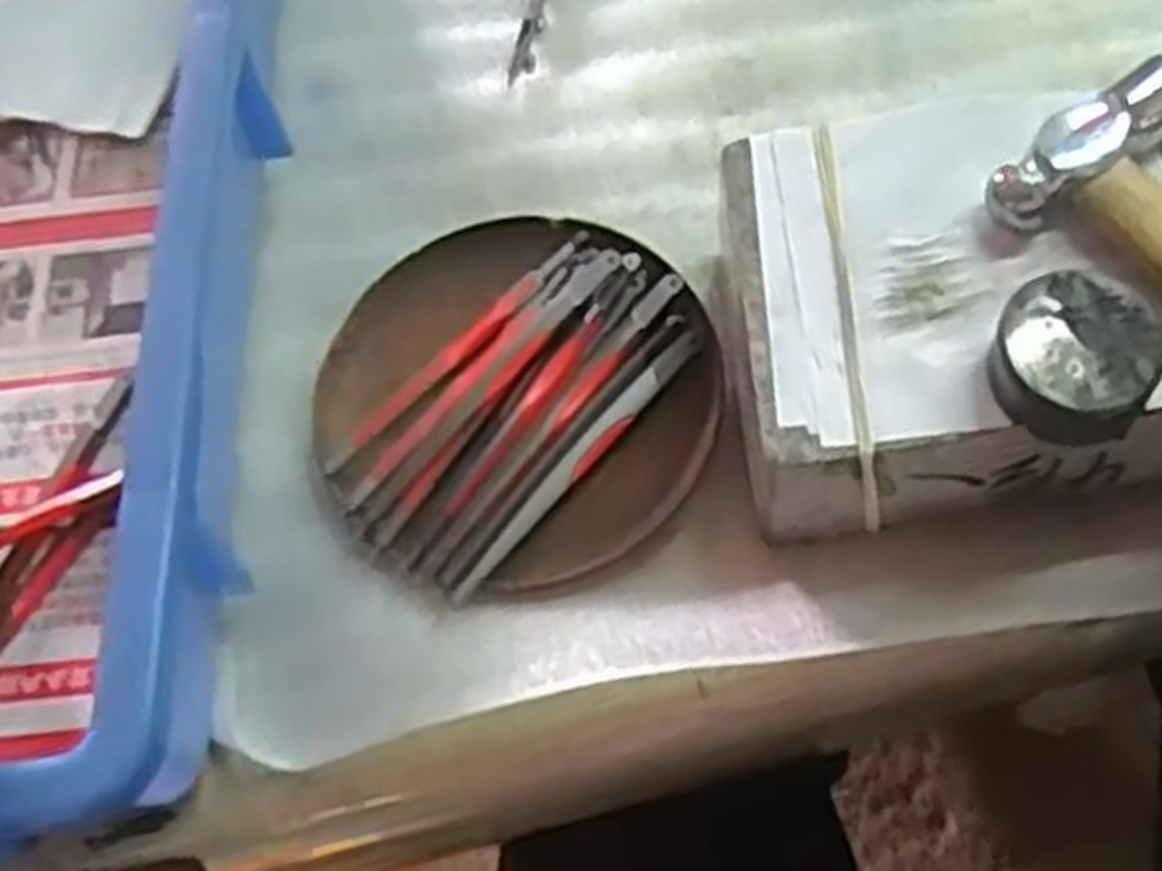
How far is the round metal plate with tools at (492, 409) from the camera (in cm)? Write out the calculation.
Edge pixels: (313, 404), (723, 404)
Real size ≈ 11.8 cm
Size in pixels = 723 - 313 = 410 px
Focal length ≈ 1340 px
Distance from the camera = focal length × real size / size in pixels = 1340 × 11.8 / 410 = 38.6 cm
